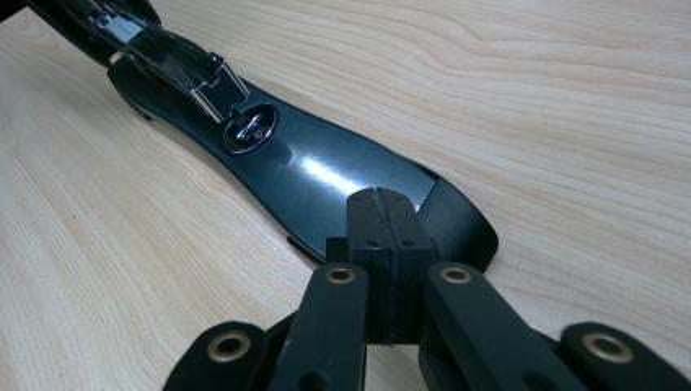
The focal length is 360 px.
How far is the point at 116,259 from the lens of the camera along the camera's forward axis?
157 millimetres

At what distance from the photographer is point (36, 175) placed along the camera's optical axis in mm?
206

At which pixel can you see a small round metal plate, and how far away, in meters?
[253,129], 0.154 meters

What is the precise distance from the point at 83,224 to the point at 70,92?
0.133 meters

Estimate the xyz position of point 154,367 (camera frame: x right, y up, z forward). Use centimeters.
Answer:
(-6.9, -6.2, 12.6)

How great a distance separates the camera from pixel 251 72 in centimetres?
21.1

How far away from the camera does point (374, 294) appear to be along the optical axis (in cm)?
7.6

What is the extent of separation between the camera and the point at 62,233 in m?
0.174

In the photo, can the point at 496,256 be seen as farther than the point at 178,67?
No

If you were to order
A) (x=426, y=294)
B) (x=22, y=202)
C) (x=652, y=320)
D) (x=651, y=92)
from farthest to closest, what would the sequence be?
1. (x=22, y=202)
2. (x=651, y=92)
3. (x=652, y=320)
4. (x=426, y=294)

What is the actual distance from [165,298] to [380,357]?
92 mm

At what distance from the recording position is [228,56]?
8.92 inches

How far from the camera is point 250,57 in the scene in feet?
0.723

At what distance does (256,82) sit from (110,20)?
7.8cm

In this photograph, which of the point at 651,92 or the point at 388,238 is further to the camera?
the point at 651,92

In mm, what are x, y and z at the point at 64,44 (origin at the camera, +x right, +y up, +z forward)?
(-239, 128, 300)

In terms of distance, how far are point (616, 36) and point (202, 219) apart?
8.04 inches

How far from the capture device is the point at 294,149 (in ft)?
0.482

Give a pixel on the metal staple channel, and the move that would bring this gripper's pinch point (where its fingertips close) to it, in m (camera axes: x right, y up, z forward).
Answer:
(175, 61), offset (-0.082, 0.064, 0.039)
